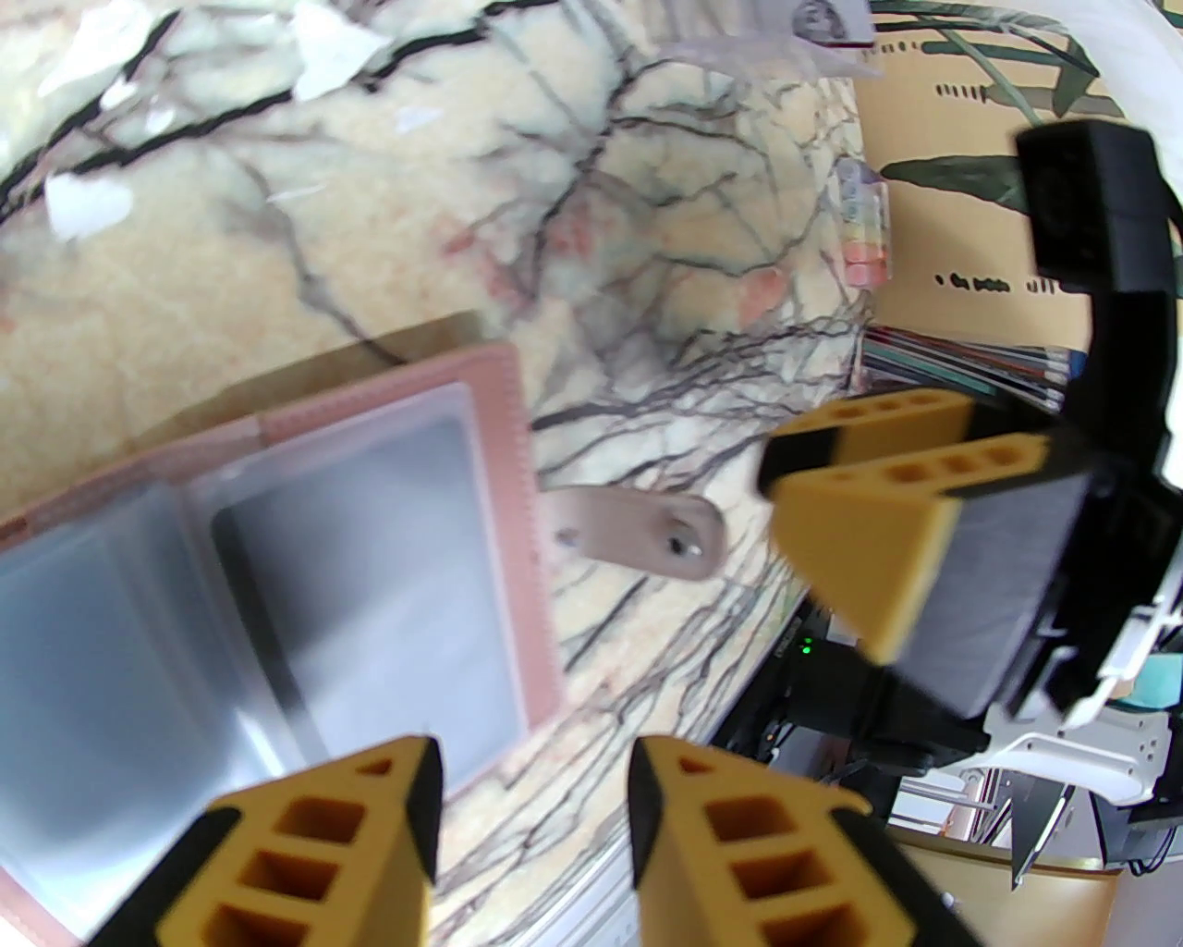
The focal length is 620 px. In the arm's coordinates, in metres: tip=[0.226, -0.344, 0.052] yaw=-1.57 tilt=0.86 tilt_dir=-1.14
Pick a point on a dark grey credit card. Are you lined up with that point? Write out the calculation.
Dark grey credit card: at (370, 592)
Going straight down, the gripper lands at: (379, 670)
Offset right in the image: about -0.001 m
Offset up in the image: about 0.017 m
Image right, in the arm's axes = (cos(yaw), sin(yaw)) = (cos(-1.57), sin(-1.57)) = (0.001, -1.000)
Image up, in the arm's axes = (-sin(yaw), cos(yaw)) = (1.000, 0.001)
Move = offset right * image right + offset up * image up = -0.001 * (0.001, -1.000) + 0.017 * (1.000, 0.001) = (0.017, 0.001) m
Goal = tip + move = (0.226, -0.344) + (0.017, 0.001) = (0.243, -0.343) m
Distance to move = sqrt(0.017^2 + 0.001^2) = 0.017 m
Lined up (within 0.02 m)? 0.017 < 0.02, so yes
